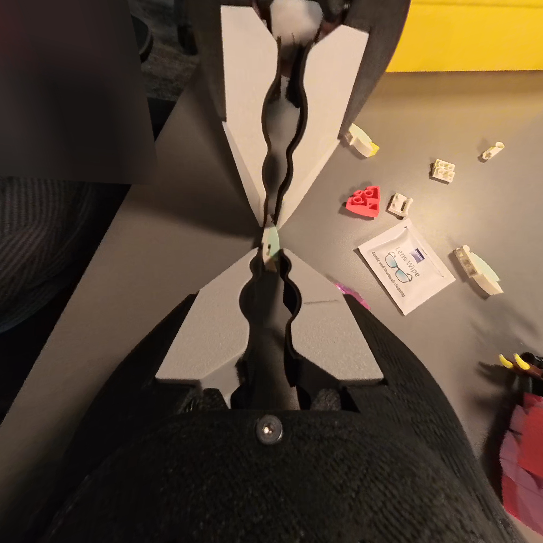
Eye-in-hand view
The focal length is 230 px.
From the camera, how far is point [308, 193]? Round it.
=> 0.17 meters
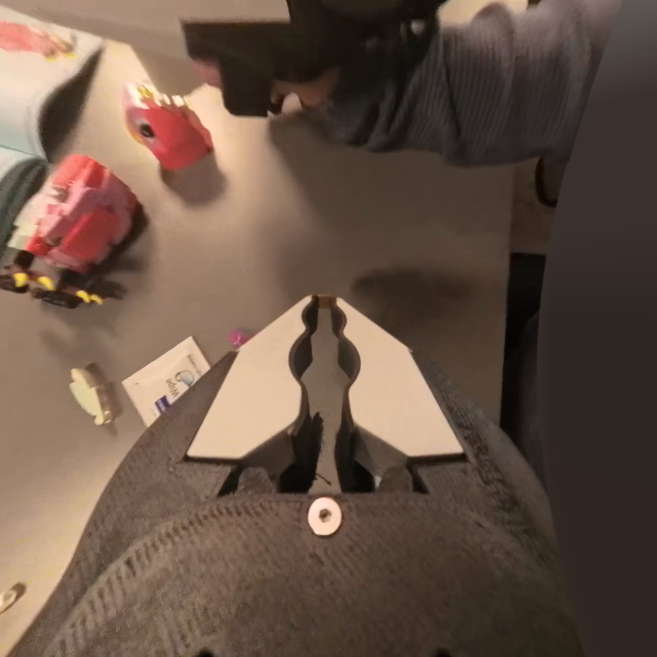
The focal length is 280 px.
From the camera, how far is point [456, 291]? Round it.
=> 0.19 meters
